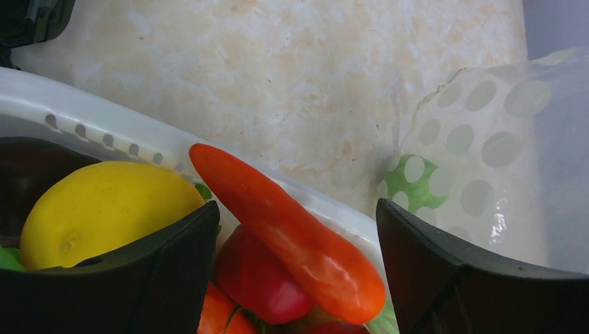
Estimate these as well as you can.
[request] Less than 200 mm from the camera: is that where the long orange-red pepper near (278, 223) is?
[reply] Yes.
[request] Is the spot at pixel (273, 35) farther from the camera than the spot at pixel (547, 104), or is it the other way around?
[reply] The spot at pixel (273, 35).
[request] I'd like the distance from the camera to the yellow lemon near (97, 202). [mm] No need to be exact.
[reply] 117 mm.
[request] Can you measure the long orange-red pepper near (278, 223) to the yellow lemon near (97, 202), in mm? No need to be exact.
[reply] 79 mm.
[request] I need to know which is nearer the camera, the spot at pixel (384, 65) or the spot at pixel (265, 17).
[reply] The spot at pixel (265, 17).
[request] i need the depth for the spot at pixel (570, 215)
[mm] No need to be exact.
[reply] 200 mm.
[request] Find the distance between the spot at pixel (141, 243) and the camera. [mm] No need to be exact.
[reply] 90 mm.
